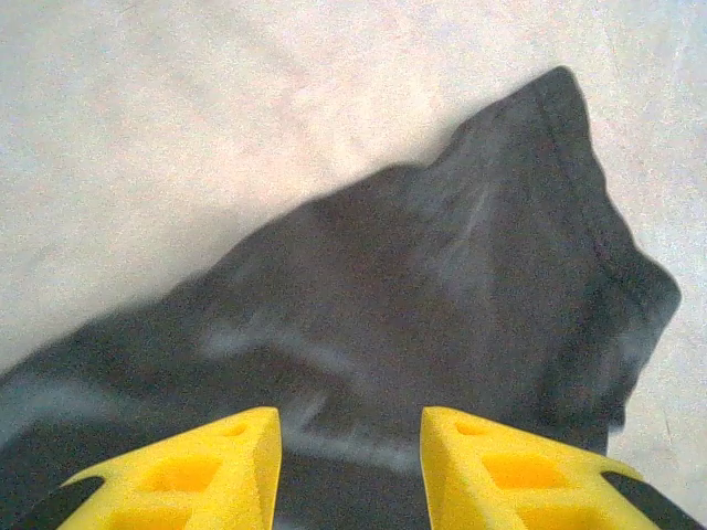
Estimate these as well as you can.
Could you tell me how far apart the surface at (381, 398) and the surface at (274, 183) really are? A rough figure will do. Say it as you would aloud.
eleven centimetres

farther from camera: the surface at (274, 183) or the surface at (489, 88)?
the surface at (489, 88)

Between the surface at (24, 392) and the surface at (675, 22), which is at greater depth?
the surface at (675, 22)

